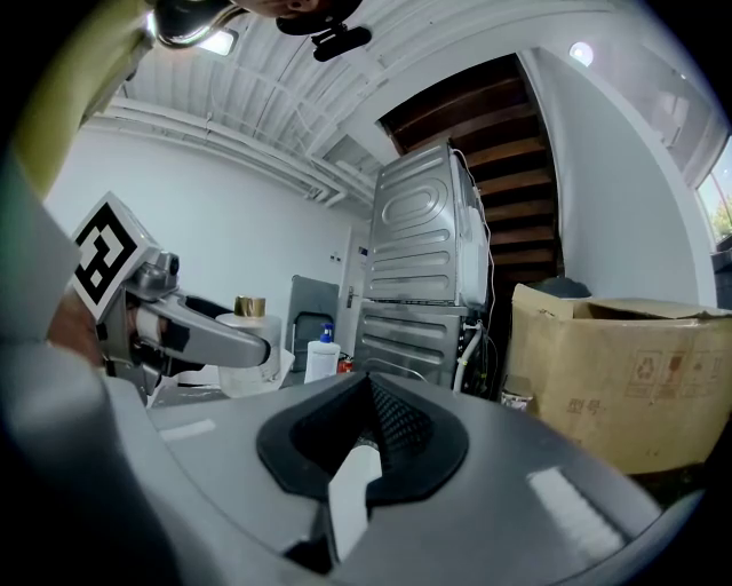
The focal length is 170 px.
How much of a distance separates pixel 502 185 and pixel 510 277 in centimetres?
108.9

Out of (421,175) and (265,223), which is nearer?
(421,175)

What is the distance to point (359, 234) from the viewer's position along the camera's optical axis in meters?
2.738

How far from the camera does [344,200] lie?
2.495 m

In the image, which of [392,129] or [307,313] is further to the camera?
[307,313]

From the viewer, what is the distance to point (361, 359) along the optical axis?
80.9 centimetres

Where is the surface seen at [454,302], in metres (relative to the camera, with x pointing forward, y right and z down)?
(0.567, 0.298, 0.050)

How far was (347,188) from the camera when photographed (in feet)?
6.518

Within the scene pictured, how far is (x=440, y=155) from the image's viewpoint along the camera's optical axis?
26.24 inches

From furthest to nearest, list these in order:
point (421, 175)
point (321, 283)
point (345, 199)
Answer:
point (345, 199), point (321, 283), point (421, 175)

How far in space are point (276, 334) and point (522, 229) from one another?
80.94 inches

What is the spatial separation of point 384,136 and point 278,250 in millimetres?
1606

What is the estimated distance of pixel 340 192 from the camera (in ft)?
6.522

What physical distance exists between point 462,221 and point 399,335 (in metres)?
0.534

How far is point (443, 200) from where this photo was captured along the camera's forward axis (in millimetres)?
641

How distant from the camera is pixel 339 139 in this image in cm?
132.7

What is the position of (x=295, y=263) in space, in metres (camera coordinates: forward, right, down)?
(1.993, -0.889, -0.298)

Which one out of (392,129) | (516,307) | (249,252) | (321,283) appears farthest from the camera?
(321,283)

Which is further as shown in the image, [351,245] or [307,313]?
[351,245]

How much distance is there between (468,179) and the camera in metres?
0.788

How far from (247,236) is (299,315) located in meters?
1.035

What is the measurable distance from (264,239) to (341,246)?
1073 mm

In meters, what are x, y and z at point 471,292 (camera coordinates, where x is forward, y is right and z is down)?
(0.576, 0.373, 0.015)
